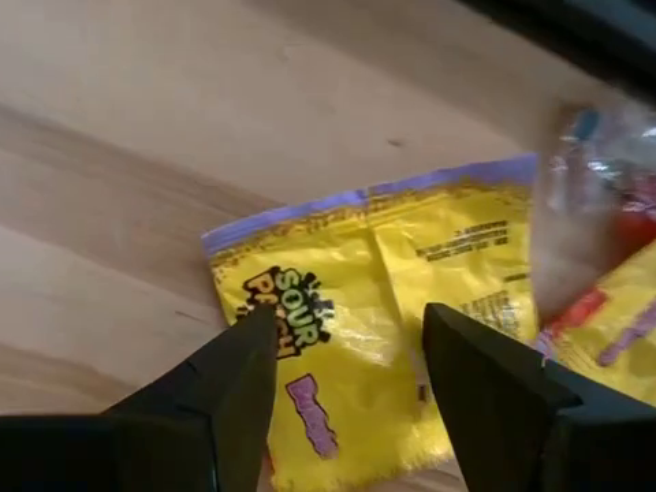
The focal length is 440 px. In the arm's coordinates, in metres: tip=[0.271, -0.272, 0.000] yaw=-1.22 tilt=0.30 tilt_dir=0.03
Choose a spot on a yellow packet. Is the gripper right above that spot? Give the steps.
Yellow packet: pixel (368, 328)
Spot straight below the gripper: (357, 321)
Error right in the image: about 0.002 m
Error up in the image: about -0.002 m
Image right, in the arm's axes = (cos(yaw), sin(yaw)) = (cos(-1.22), sin(-1.22)) = (0.344, -0.939)
Image up, in the arm's axes = (-sin(yaw), cos(yaw)) = (0.939, 0.344)
Move = error right * image right + error up * image up = 0.002 * (0.344, -0.939) + (-0.002) * (0.939, 0.344) = (-0.001, -0.003) m
Target = tip + move = (0.271, -0.272) + (-0.001, -0.003) = (0.270, -0.275) m
Distance to move = sqrt((-0.001)^2 + (-0.003)^2) = 0.003 m
Lined up (within 0.02 m)? 0.003 < 0.02, so yes
